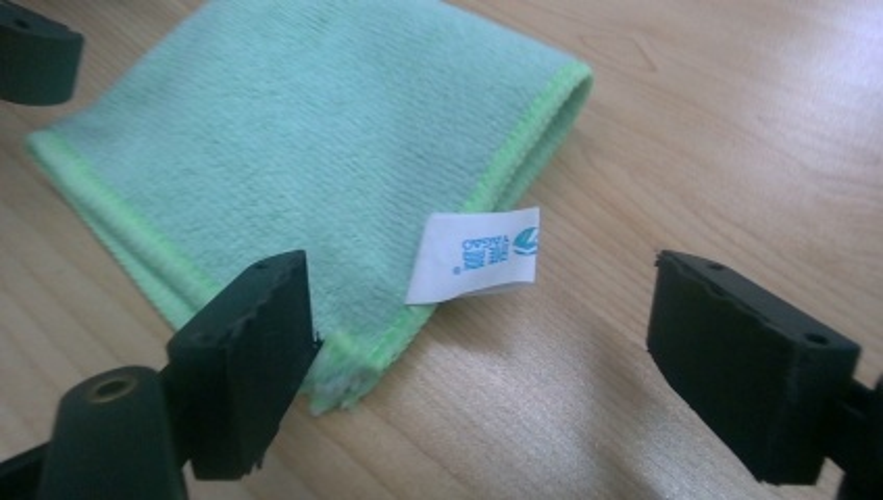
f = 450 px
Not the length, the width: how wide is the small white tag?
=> Maybe 1.8 cm.
